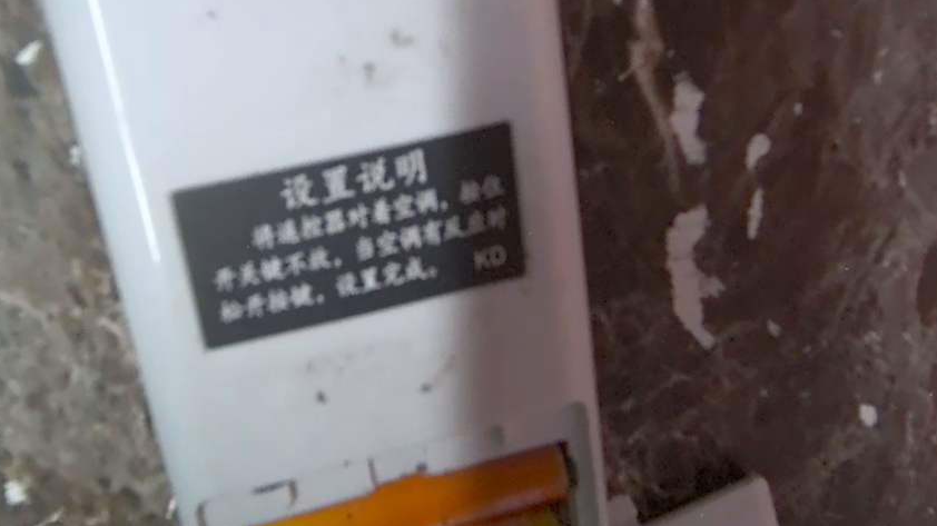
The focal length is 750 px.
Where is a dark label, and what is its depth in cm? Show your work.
Pixel: (346, 236)
Edges: (189, 271), (517, 196)
Size in pixels = √((517 - 189)² + (271 - 196)²) = 336 px
Real size ≈ 3.6 cm
Distance = focal length · real size / size in pixels = 750 · 3.6 / 336 = 8.0 cm
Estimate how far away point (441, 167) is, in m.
0.082
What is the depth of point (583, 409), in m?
0.092
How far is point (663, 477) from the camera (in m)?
0.120
